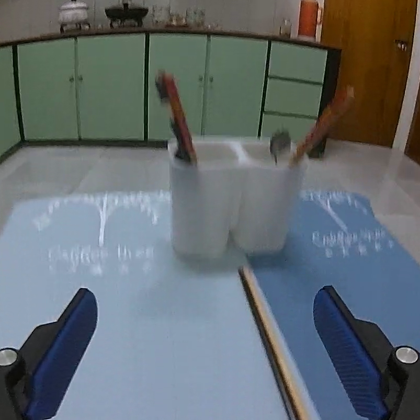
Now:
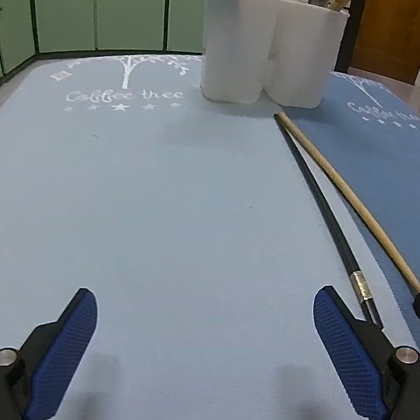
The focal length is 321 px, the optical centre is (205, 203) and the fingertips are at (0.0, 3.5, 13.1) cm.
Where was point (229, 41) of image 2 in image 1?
[193, 207]
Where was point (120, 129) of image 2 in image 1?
[99, 299]
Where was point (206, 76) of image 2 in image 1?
[176, 231]
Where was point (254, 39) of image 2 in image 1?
[216, 203]
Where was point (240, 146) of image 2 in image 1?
[205, 313]
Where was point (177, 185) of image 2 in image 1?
[149, 364]
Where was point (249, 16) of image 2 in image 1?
[209, 186]
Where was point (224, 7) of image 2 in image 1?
[186, 178]
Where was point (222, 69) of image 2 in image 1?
[189, 230]
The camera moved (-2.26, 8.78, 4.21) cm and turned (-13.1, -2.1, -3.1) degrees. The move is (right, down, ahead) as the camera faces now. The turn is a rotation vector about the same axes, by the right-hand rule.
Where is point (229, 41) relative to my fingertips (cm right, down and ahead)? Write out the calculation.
Same point in image 1: (193, 207)
Lens distortion: too large to triangulate
Estimated depth ≈ 28.6 cm
Right of the camera ≈ 2.4 cm
Down from the camera ≈ -15.9 cm
Offset = (right, down, depth) − fingertips = (2.4, -15.9, 28.6) − (0.0, 3.5, 13.1) = (2.4, -19.4, 15.5) cm
Is that point where the fingertips would close? no
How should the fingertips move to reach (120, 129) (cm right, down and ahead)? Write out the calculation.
Same point in image 1: (99, 299)
Lens distortion: too large to triangulate
Estimated depth ≈ 27.9 cm
Right of the camera ≈ -7.7 cm
Down from the camera ≈ -6.7 cm
Offset = (right, down, depth) − fingertips = (-7.7, -6.7, 27.9) − (0.0, 3.5, 13.1) = (-7.7, -10.2, 14.8) cm
Is that point where the fingertips would close? no
